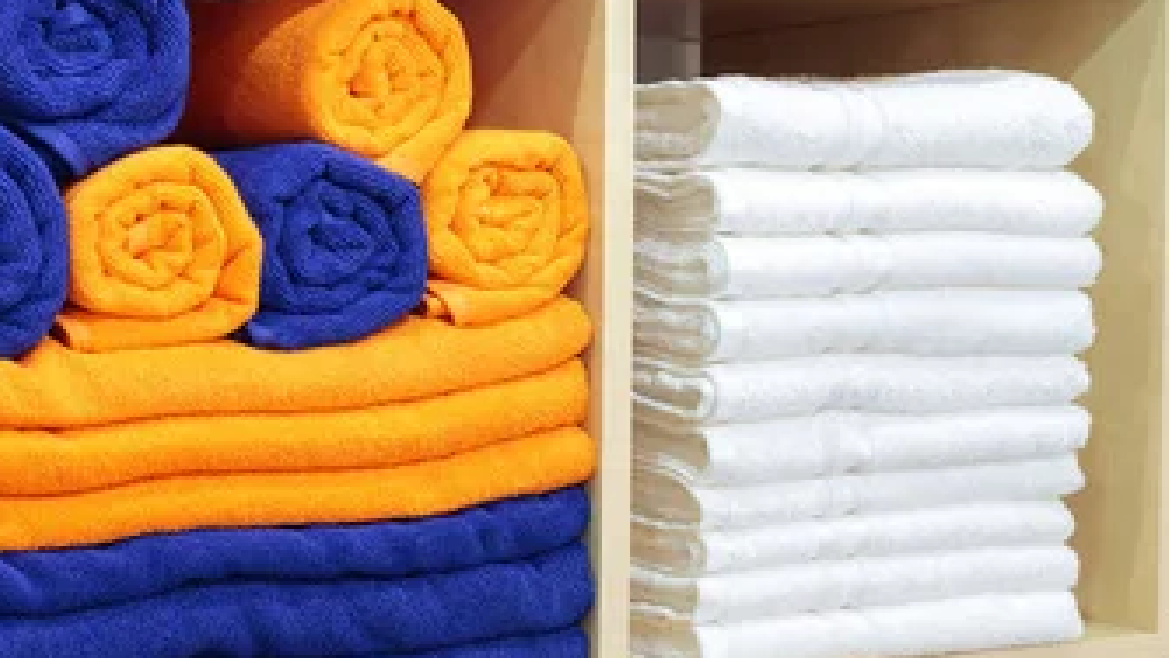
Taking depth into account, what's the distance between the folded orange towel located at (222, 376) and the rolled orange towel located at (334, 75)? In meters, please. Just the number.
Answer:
0.163
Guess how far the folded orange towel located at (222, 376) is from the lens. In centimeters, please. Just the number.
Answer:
181.3
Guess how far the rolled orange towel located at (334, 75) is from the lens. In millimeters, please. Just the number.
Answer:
1873
